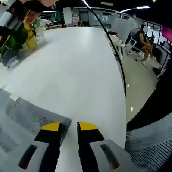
1. Tell me the distance from the viewpoint to the towel seen at [11, 122]. Give it in centimeters. Use a full sentence.
The scene depth at the towel seen at [11, 122] is 10.0 centimeters.
2. Between point [41, 75] and the towel seen at [11, 122], what's the distance, in centimeters? Use a full sentence.
Going straight from point [41, 75] to the towel seen at [11, 122] covers 15.9 centimeters.
3. Camera-to-point [41, 75] range, in centimeters? Use a full sentence.
Measured from the camera, point [41, 75] is 20.5 centimeters away.
4. camera to point [31, 61] distance pls
Give it in centimeters. Use a full sentence.
The scene depth at point [31, 61] is 26.6 centimeters.
